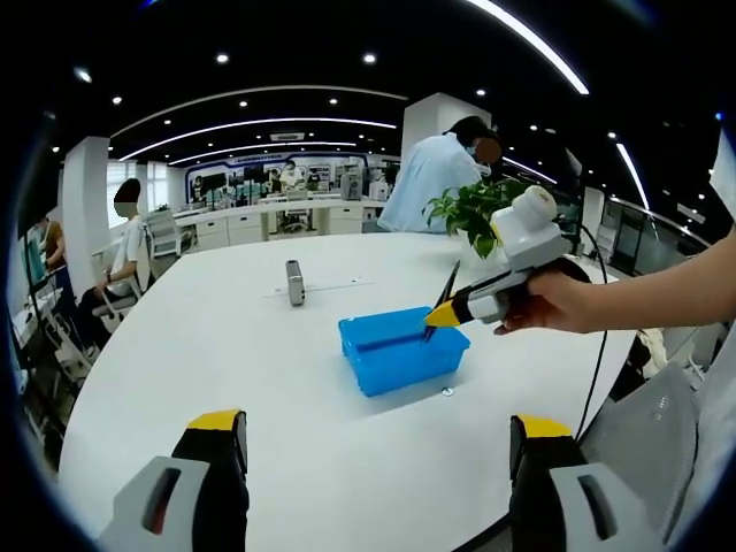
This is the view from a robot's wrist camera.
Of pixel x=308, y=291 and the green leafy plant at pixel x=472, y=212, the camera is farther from the green leafy plant at pixel x=472, y=212.
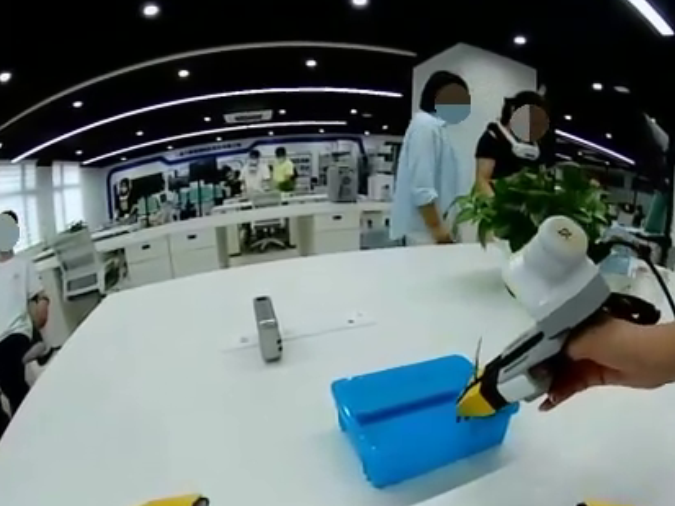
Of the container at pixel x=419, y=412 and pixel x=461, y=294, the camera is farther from pixel x=461, y=294.
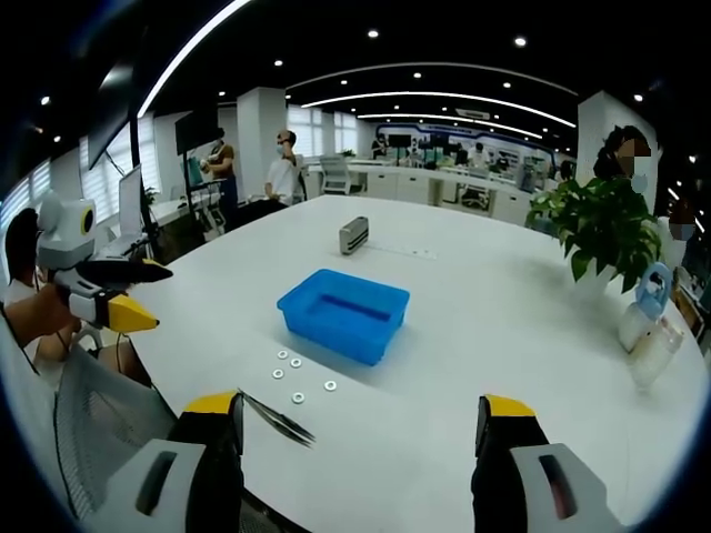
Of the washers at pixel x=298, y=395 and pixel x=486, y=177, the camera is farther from pixel x=486, y=177.
